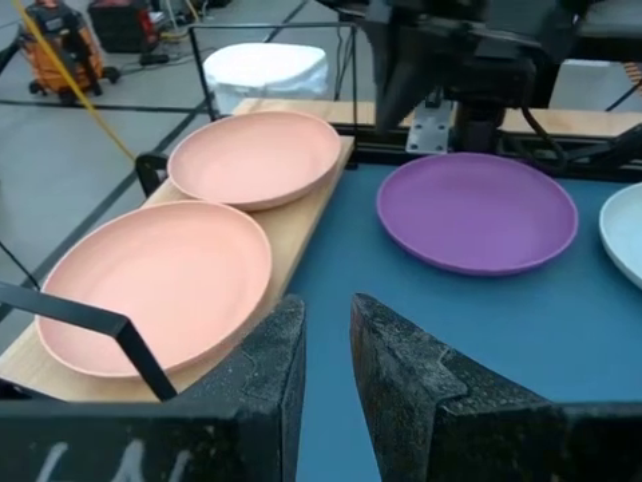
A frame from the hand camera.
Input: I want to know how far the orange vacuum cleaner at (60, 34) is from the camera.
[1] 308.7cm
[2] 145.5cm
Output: [1] 308.7cm
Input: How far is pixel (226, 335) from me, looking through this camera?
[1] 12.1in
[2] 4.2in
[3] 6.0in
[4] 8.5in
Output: [1] 12.1in
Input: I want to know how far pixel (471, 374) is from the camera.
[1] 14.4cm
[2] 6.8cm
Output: [2] 6.8cm
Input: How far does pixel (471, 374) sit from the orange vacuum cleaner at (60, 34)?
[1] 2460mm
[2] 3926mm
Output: [2] 3926mm
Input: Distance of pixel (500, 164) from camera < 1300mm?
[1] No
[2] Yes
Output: [2] Yes
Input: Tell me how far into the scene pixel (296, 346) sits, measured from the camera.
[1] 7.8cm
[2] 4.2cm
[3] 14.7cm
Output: [1] 7.8cm
